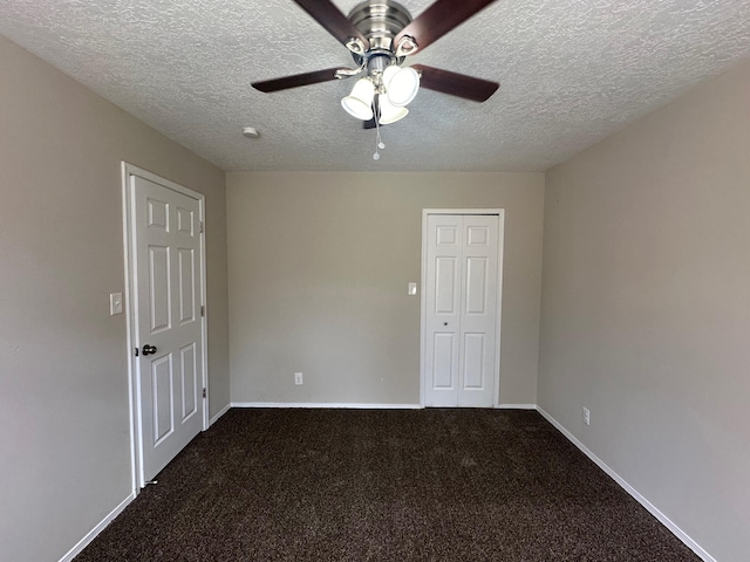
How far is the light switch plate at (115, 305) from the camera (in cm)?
182.7
